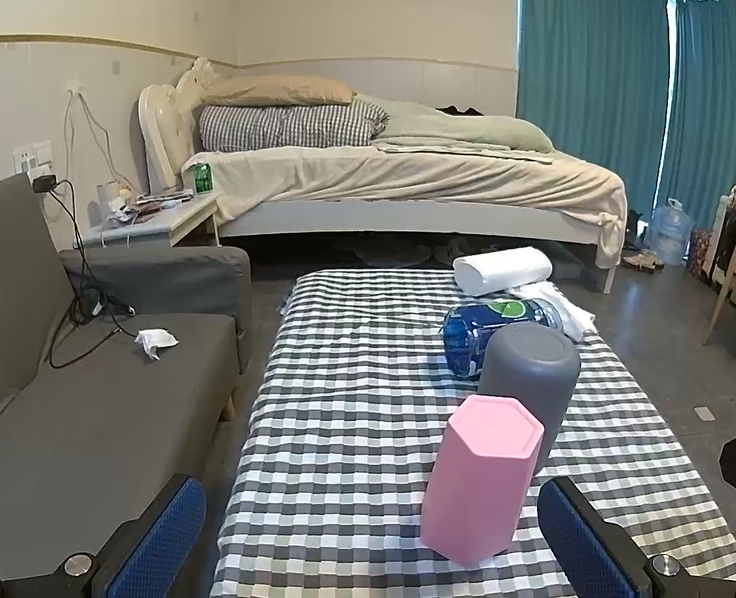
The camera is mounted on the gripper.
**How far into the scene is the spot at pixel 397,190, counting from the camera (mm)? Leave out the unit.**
1607

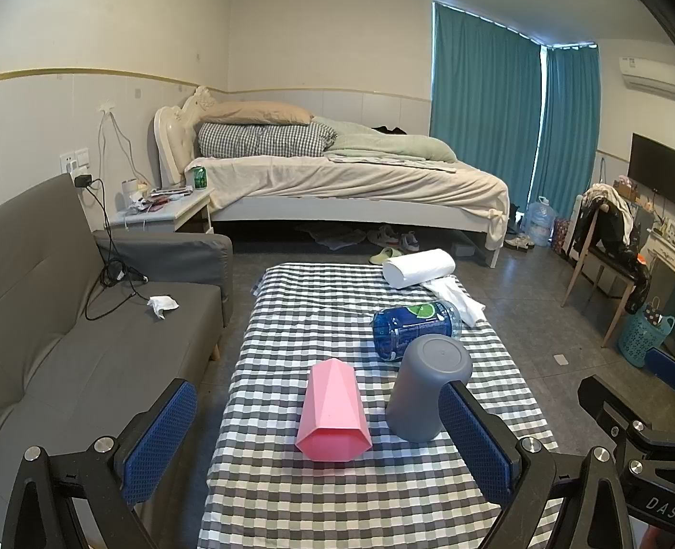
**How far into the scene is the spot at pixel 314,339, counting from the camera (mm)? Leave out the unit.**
400

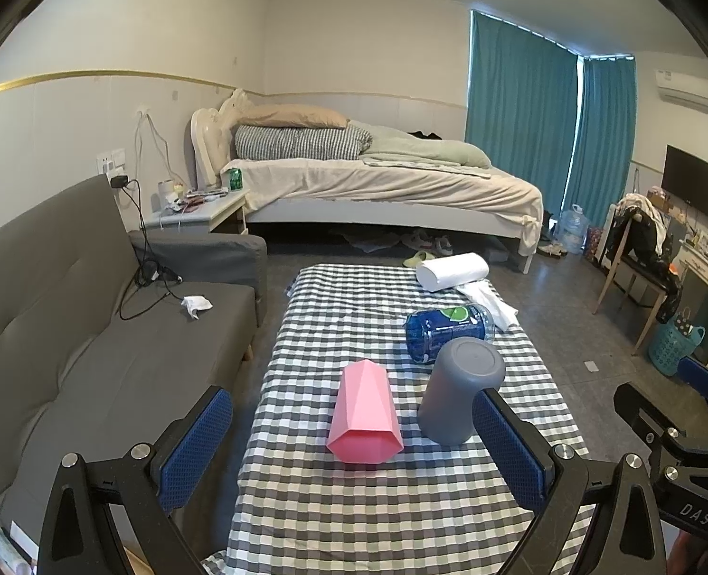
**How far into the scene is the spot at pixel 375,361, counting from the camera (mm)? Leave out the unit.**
371

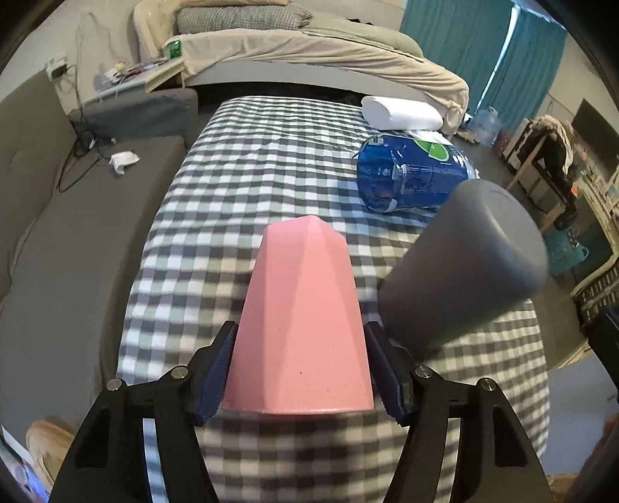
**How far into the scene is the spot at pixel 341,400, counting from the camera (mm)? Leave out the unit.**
70

